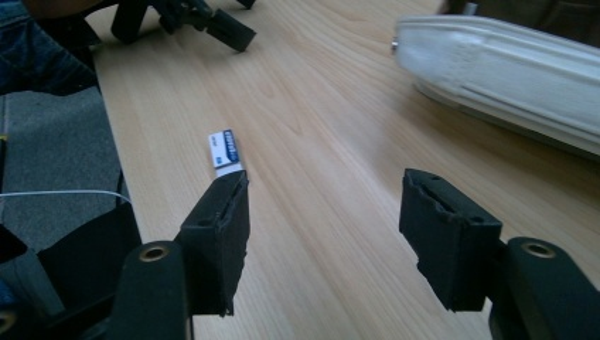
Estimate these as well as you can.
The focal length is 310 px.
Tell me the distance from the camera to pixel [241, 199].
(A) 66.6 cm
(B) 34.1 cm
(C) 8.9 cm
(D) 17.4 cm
(C) 8.9 cm

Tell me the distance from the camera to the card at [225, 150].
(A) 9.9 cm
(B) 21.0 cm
(B) 21.0 cm

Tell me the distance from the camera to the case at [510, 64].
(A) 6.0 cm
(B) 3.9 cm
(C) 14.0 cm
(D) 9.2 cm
(C) 14.0 cm

